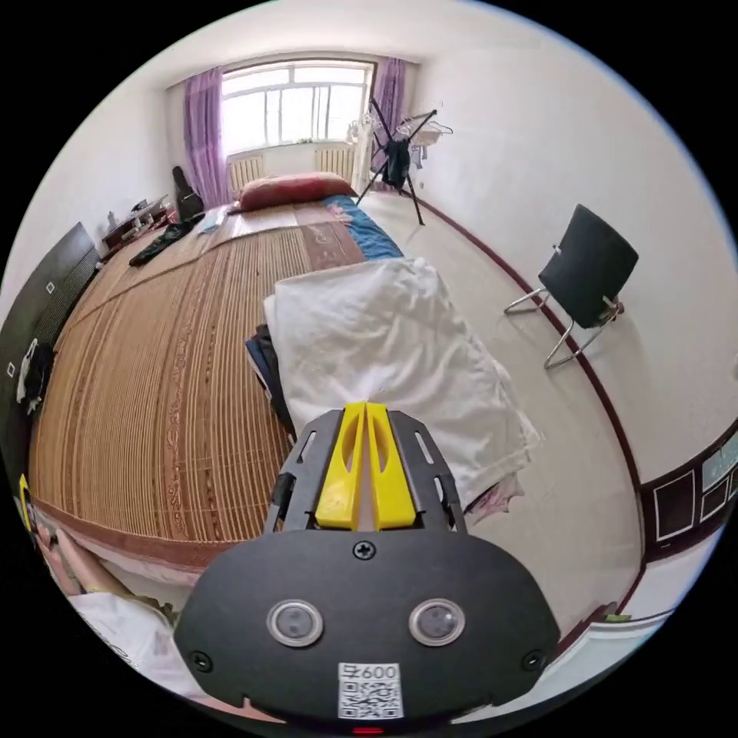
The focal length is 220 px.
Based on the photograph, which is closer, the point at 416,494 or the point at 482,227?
the point at 416,494

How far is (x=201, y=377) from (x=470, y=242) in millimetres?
3341

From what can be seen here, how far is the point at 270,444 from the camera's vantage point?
1.220 ft

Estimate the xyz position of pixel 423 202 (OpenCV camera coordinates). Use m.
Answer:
(0.960, -3.045, 2.986)

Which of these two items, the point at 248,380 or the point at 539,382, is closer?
the point at 248,380

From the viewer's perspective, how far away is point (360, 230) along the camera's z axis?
0.810 metres

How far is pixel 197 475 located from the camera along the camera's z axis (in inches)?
12.88

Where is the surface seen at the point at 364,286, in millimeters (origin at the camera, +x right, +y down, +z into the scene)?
(-9, -153, 347)

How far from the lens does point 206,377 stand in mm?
435

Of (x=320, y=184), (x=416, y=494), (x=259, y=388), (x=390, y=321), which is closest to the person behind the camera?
(x=416, y=494)

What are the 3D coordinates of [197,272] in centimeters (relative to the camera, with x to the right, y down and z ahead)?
(-69.3, -42.4, 65.3)

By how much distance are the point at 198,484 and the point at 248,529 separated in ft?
0.457

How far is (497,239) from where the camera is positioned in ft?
6.961

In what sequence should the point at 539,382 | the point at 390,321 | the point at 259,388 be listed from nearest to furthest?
the point at 390,321
the point at 259,388
the point at 539,382

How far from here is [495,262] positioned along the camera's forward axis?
7.517 ft

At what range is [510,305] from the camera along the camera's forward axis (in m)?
1.807

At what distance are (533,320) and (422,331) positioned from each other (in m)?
2.240

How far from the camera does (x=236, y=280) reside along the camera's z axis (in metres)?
0.617

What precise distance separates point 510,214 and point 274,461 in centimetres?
308.2

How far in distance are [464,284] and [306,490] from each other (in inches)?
91.14

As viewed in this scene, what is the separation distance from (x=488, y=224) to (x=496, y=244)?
281 mm

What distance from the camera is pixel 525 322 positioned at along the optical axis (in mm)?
1751

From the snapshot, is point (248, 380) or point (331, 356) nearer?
point (331, 356)
